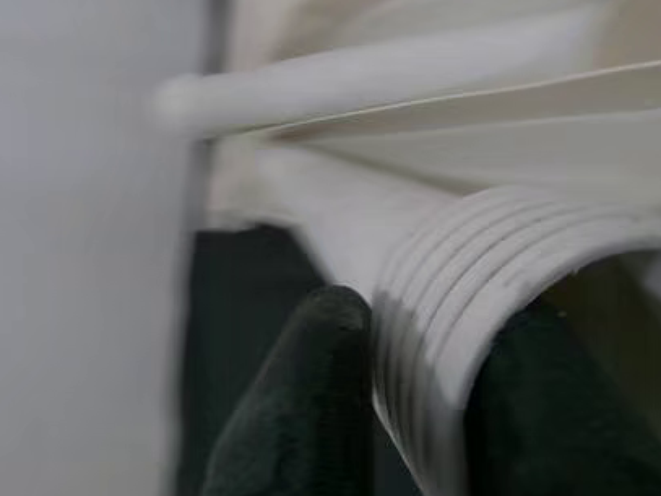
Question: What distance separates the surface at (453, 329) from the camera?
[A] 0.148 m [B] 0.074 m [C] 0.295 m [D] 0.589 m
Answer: [B] 0.074 m

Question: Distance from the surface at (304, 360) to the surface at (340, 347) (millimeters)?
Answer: 4 mm

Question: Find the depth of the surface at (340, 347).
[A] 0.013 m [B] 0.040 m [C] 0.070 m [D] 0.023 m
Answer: [C] 0.070 m

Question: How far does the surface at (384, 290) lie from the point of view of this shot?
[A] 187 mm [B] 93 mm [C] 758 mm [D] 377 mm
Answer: [B] 93 mm

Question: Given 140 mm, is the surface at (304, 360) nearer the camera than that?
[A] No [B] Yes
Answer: [B] Yes

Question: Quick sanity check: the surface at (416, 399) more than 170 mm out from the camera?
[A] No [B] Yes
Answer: [A] No

